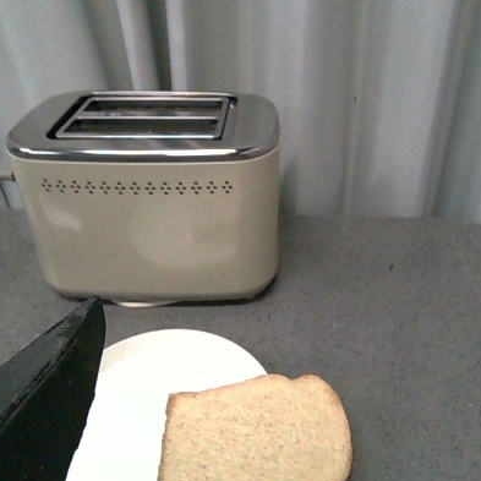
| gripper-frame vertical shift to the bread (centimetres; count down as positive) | +25.4 |
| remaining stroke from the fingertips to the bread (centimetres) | 14.6 |
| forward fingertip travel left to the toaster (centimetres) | 30.2 |
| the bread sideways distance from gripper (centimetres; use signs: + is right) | -0.2 |
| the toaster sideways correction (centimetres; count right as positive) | -10.2 |
